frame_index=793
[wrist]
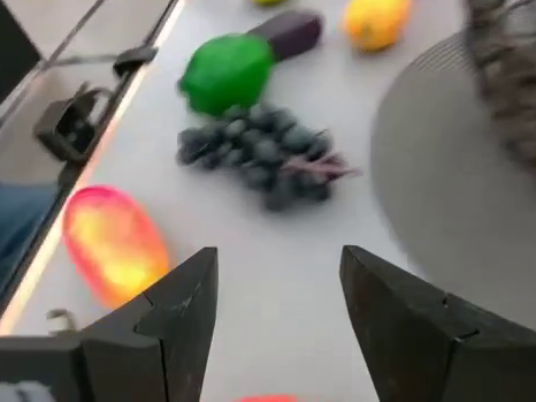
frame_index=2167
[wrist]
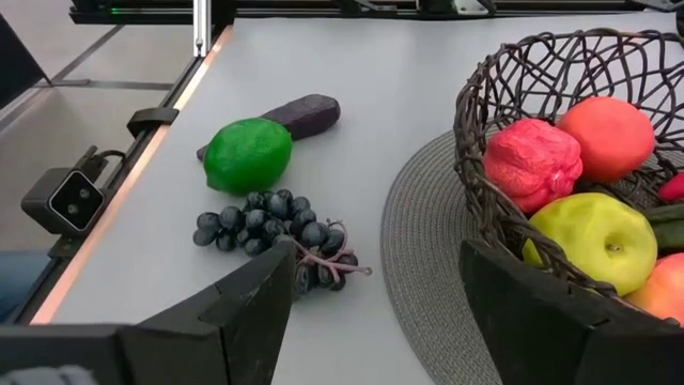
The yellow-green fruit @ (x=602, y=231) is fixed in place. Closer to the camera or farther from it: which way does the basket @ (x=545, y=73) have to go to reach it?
closer
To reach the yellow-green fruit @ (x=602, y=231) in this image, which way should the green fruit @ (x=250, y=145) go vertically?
down
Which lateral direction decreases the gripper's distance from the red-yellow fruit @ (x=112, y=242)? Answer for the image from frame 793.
left
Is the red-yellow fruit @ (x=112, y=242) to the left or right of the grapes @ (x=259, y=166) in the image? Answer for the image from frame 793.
left
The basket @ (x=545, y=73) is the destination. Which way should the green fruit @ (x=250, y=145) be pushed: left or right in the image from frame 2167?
right
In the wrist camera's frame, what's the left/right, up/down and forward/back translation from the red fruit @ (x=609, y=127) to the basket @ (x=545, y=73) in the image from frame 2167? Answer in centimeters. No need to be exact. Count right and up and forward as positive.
[-3, +6, +4]
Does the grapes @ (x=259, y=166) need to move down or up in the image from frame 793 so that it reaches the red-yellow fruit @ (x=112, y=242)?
down
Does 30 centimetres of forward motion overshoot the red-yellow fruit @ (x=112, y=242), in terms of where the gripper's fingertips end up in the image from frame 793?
yep
